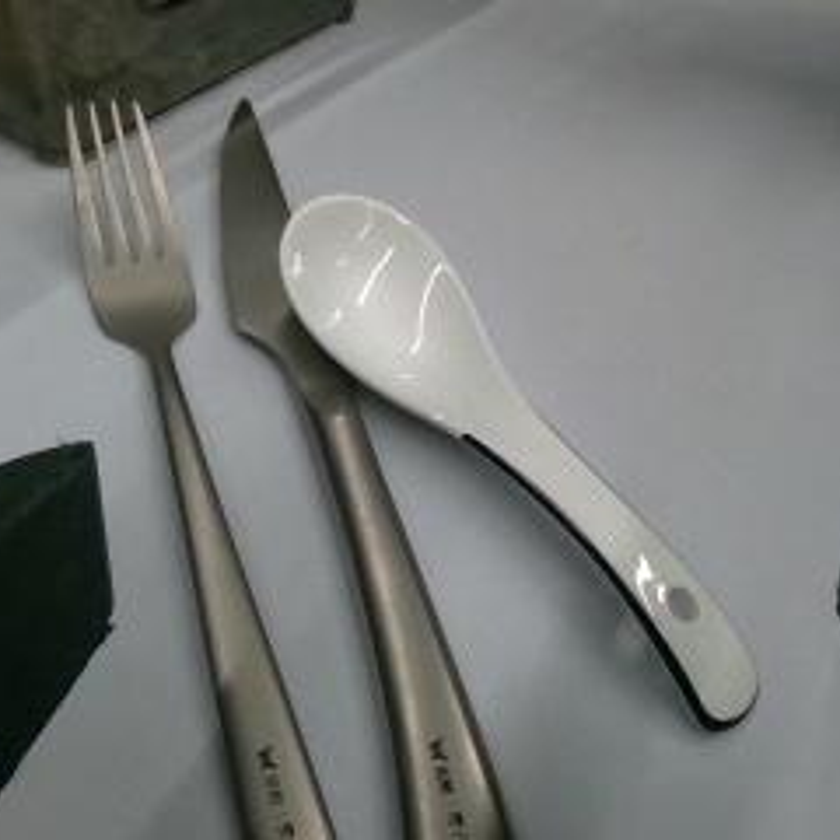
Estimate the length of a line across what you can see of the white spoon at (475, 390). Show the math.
True size ≈ 13.1 cm
Edge pixels: (298, 212), (753, 668)
Size in pixels = sqrt((753 - 298)^2 + (668 - 212)^2) = 644 px
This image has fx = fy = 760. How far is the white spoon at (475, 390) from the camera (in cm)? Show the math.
Distance from the camera = focal length * true size / size in pixels = 760 * 13.1 / 644 = 15.5 cm
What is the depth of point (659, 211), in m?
0.236
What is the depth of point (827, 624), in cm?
14.9
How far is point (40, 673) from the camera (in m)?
0.071
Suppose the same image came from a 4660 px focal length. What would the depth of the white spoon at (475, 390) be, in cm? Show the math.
Distance from the camera = focal length * true size / size in pixels = 4660 * 13.1 / 644 = 94.8 cm
